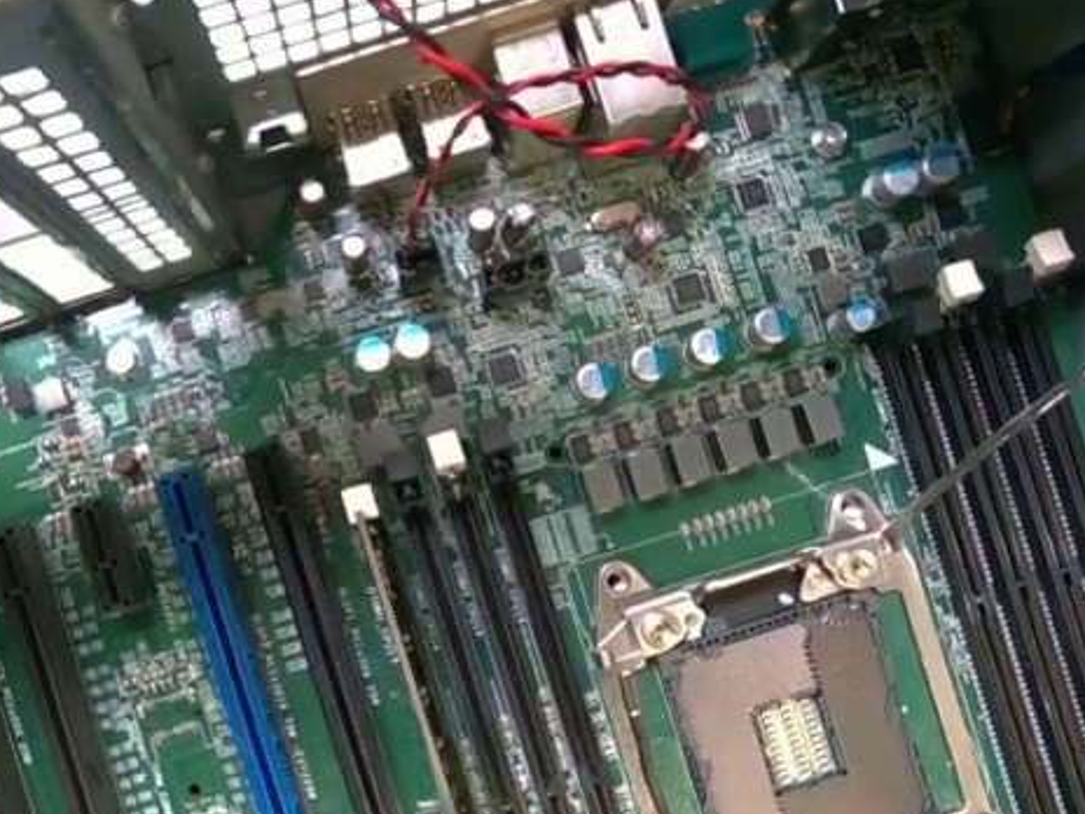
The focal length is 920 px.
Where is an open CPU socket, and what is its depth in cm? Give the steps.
Location: (805, 737)
Edge pixels: (634, 797), (959, 702)
Span in the image = sqrt((959 - 634)^2 + (797 - 702)^2) = 339 px
Real span ≈ 7.8 cm
Depth = focal length * real span / span in the image = 920 * 7.8 / 339 = 21.2 cm
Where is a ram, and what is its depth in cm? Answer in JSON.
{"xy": [401, 653], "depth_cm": 20.7}
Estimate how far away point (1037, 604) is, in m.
0.206
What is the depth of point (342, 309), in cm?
21.3
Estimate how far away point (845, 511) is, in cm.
21.2
